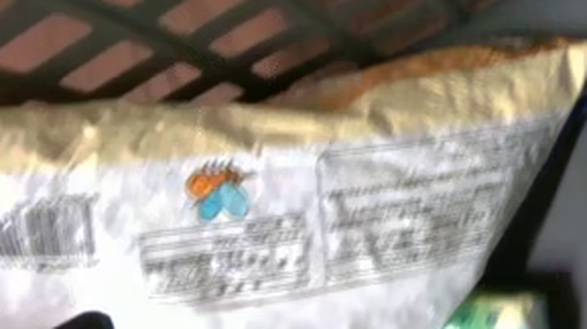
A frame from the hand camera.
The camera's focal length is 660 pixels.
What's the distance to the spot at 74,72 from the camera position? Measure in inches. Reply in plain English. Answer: The camera sees the spot at 74,72 at a depth of 8.0 inches.
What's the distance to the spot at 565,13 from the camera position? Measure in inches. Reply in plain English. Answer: The camera sees the spot at 565,13 at a depth of 9.1 inches.
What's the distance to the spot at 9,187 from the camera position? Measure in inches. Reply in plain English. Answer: The camera sees the spot at 9,187 at a depth of 7.2 inches.
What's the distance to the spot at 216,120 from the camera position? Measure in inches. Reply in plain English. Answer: The camera sees the spot at 216,120 at a depth of 7.5 inches.
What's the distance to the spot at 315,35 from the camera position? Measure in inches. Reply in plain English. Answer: The camera sees the spot at 315,35 at a depth of 8.7 inches.
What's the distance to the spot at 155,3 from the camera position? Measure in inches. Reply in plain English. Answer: The camera sees the spot at 155,3 at a depth of 7.2 inches.
